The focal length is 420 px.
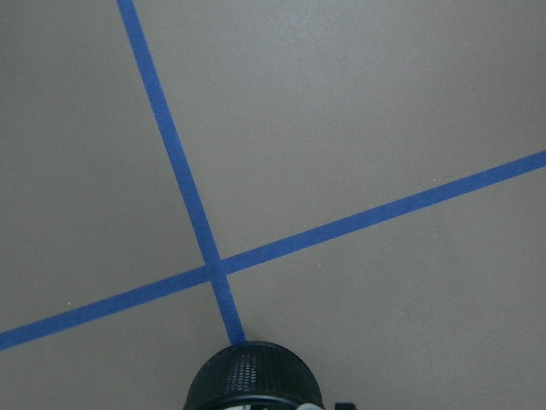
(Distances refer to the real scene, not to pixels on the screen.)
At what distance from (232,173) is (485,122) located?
0.170 meters

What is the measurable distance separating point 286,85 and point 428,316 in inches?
6.80

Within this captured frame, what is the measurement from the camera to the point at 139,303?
0.836 ft

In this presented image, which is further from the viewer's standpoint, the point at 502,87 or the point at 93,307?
the point at 502,87

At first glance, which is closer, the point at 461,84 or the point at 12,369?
the point at 12,369

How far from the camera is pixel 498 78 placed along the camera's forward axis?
27.5 centimetres

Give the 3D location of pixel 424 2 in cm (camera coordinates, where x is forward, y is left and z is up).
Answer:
(27.7, -10.2, 13.7)

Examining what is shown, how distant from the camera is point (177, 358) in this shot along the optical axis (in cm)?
25.3

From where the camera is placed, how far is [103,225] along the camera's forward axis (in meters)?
0.257

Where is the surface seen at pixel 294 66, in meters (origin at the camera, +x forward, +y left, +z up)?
(0.270, -0.014, 0.090)

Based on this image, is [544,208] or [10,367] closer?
[10,367]

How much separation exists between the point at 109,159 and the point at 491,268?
0.826ft

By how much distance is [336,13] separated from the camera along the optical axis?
274 mm

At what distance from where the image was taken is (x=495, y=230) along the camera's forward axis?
0.876 feet

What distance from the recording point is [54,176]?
0.259m

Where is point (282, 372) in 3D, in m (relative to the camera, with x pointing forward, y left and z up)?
(0.219, -0.005, -0.088)

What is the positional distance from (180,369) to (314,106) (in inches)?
7.24

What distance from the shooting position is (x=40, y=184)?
0.846 feet

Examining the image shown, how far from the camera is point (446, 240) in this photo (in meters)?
0.265

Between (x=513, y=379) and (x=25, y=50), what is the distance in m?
0.372

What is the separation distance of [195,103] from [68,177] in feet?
0.301
